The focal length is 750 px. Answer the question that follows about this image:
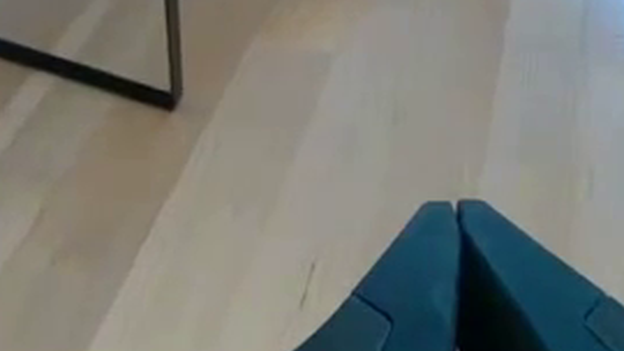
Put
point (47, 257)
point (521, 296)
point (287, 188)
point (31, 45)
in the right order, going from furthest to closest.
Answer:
point (31, 45) > point (287, 188) > point (47, 257) > point (521, 296)

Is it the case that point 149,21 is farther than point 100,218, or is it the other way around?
point 149,21

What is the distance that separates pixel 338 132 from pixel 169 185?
8.9cm

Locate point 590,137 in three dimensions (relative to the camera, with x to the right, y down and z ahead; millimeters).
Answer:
(155, -21, 403)

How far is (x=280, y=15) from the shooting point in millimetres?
437

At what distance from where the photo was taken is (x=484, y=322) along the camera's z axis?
84 mm

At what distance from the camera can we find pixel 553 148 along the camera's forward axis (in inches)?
15.60

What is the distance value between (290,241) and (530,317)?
0.923 feet

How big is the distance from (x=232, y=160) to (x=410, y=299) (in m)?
0.30

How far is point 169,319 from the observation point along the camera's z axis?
32.2 centimetres

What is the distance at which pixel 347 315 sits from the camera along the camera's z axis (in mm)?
72

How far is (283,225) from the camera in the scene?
0.35m

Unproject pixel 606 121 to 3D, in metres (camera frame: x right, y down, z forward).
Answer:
(0.168, -0.031, 0.413)

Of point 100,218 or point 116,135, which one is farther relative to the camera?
point 116,135

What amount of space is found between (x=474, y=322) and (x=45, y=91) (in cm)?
34.2

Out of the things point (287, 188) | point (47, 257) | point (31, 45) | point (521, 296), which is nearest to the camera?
point (521, 296)

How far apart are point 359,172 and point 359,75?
67 millimetres

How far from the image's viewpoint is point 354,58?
0.42 m

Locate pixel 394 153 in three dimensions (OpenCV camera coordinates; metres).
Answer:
(0.043, -0.012, 0.385)

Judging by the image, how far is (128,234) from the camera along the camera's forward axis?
1.126 feet

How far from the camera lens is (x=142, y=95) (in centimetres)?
38.6

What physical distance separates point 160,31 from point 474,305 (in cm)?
36.0
